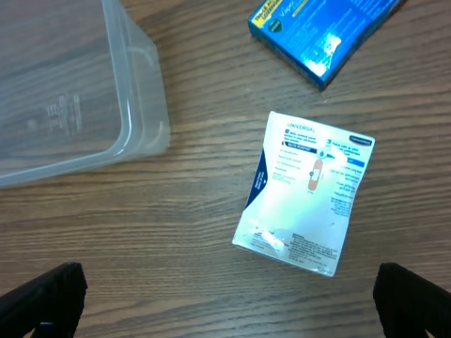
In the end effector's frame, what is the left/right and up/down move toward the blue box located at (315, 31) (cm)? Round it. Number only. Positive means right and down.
[7, -7]

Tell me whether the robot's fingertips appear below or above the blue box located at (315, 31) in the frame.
below

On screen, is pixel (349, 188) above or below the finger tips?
above

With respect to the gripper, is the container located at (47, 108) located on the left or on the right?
left

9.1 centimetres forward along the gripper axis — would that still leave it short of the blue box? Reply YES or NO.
YES

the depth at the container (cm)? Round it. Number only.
32

